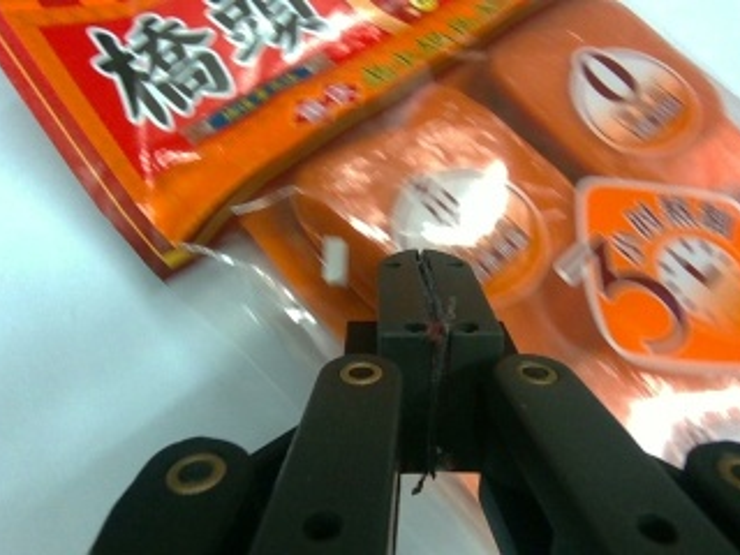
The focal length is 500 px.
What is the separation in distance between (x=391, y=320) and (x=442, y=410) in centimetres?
1.6

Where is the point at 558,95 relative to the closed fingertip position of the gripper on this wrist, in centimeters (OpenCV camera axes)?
(3.5, -5.1, 0.7)

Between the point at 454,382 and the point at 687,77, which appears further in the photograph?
the point at 687,77

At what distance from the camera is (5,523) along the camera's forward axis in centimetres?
10.1

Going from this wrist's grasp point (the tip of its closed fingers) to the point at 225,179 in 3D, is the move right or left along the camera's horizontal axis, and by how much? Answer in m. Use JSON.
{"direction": "left", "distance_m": 0.041}

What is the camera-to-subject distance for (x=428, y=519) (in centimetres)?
9.7

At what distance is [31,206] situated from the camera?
127 mm

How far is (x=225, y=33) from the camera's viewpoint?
0.438 feet

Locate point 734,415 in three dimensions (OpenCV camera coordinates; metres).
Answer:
(0.067, 0.025, 0.091)

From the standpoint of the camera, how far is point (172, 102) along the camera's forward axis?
12.4cm

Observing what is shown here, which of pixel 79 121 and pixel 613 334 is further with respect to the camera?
pixel 79 121

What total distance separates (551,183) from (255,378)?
0.260 ft

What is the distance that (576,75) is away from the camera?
12.5 cm

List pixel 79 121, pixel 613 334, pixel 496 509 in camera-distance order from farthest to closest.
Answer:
pixel 79 121, pixel 613 334, pixel 496 509

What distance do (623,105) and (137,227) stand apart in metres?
0.118

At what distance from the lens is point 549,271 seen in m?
0.099

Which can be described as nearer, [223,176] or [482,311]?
[482,311]

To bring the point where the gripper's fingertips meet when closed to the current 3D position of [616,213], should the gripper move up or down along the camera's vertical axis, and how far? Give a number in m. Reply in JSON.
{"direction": "up", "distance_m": 0.021}

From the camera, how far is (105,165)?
116mm

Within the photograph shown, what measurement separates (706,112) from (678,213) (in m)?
0.034

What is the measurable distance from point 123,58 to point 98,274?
0.054m

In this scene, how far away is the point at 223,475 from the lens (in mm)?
57

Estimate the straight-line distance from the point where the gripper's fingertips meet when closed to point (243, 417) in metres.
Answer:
0.046

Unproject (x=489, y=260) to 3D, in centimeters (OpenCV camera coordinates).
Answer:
(2.4, -0.3, 9.9)

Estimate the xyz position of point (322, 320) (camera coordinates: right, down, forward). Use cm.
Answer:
(-1.0, 0.9, 10.2)

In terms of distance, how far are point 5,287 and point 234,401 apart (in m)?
0.061

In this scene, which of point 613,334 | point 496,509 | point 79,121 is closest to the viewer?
point 496,509
